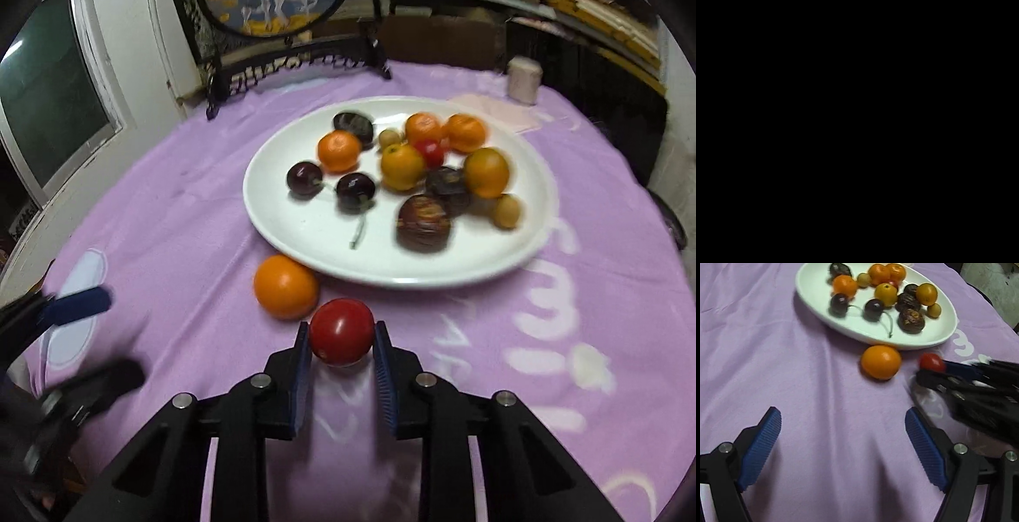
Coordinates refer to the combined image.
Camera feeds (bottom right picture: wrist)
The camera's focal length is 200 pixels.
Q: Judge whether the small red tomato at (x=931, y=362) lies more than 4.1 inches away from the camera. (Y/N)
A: Y
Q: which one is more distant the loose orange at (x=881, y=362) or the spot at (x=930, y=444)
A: The loose orange at (x=881, y=362)
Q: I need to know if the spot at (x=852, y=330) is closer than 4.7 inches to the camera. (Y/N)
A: N
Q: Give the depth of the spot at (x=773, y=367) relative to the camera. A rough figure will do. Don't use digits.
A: Seven inches
